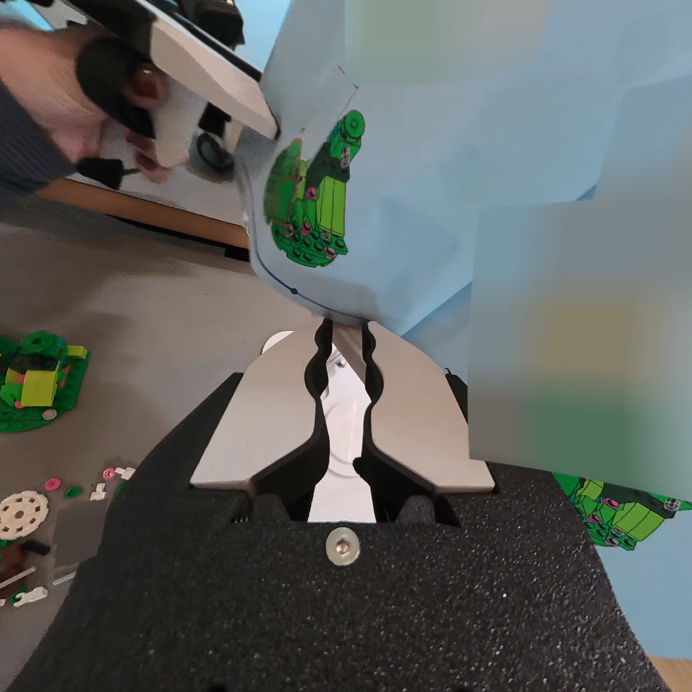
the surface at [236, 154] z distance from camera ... 161 millimeters
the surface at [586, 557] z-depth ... 52 millimeters
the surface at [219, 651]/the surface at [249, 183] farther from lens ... The surface at [249, 183]
